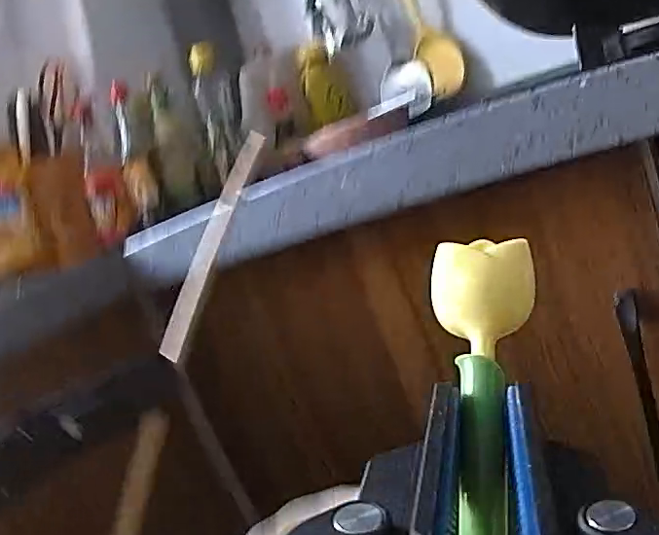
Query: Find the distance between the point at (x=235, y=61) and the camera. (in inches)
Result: Roughly 43.4in
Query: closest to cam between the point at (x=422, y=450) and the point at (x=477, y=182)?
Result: The point at (x=422, y=450)
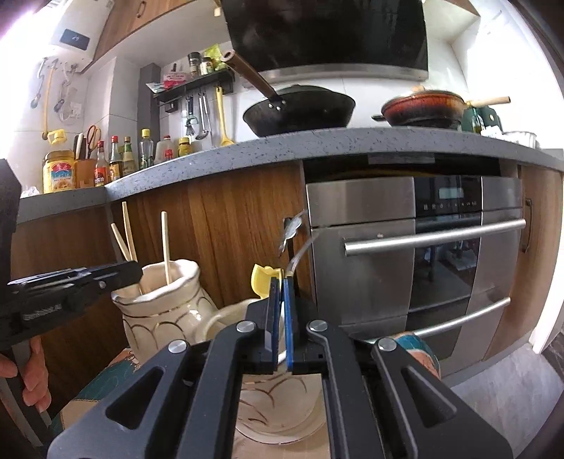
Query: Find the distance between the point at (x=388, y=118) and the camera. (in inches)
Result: Roughly 24.0in
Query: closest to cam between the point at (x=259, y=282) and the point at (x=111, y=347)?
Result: The point at (x=259, y=282)
